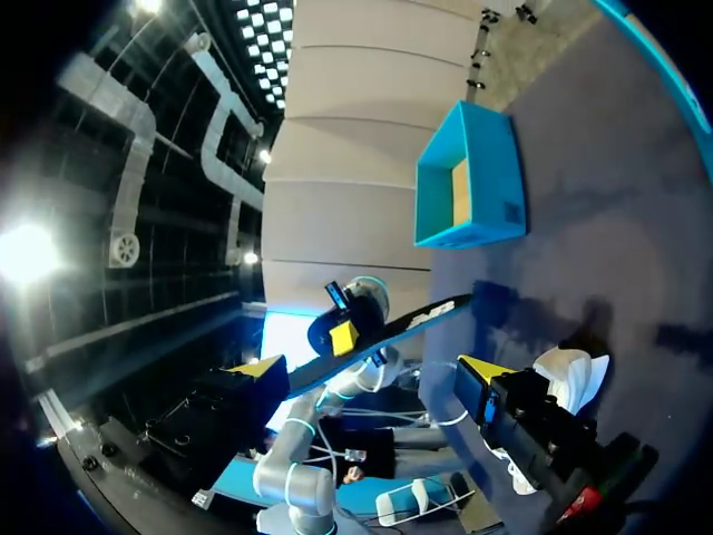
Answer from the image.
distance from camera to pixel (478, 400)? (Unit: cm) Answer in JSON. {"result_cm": 7.6}
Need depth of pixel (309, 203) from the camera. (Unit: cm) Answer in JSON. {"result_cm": 179.8}
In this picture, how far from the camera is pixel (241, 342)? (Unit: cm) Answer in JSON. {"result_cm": 540.5}
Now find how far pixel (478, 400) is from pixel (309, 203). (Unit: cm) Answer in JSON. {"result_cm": 191.4}
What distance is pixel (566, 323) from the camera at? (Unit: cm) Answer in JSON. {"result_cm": 28.1}
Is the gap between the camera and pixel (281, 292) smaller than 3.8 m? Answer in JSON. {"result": true}
